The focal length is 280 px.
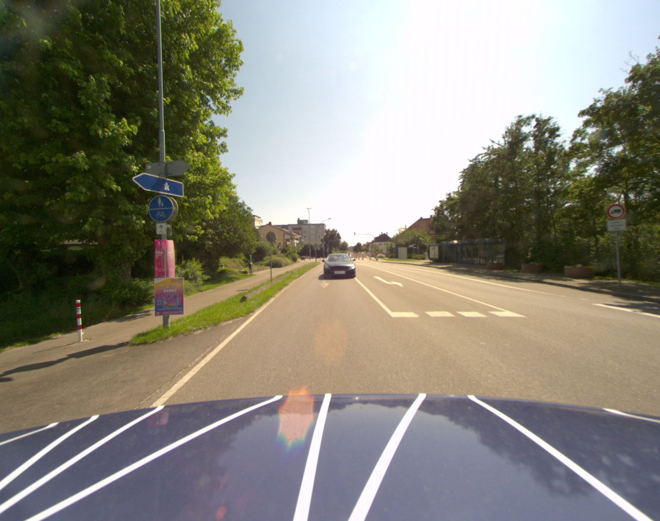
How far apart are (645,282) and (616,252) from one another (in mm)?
1928

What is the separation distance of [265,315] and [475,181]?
24357 millimetres

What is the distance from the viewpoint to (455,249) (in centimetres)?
3606

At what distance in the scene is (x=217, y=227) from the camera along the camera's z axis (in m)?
19.7

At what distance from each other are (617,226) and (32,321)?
2012 centimetres

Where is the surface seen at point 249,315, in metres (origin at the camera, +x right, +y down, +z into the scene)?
(-2.12, 1.45, 7.33)

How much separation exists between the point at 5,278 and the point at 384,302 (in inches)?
662

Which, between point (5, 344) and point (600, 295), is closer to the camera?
point (5, 344)

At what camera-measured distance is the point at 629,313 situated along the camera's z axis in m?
7.80

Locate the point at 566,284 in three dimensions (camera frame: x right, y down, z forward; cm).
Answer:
(1119, 112, 1329)

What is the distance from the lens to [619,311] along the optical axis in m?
7.94

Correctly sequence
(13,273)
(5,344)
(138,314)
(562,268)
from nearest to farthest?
1. (5,344)
2. (138,314)
3. (13,273)
4. (562,268)

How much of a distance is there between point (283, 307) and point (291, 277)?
919 centimetres

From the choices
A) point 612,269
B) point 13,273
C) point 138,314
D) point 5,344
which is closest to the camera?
point 5,344

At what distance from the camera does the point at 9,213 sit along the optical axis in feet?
27.7

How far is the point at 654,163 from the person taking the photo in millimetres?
10709

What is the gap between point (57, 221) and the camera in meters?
9.09

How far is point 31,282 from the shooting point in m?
11.1

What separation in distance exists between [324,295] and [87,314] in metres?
7.92

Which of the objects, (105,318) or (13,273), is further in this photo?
(13,273)

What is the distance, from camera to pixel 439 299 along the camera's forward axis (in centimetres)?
961

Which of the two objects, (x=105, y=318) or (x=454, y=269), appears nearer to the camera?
(x=105, y=318)

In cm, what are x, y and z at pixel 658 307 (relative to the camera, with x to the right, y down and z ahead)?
(1016, 145, 870)
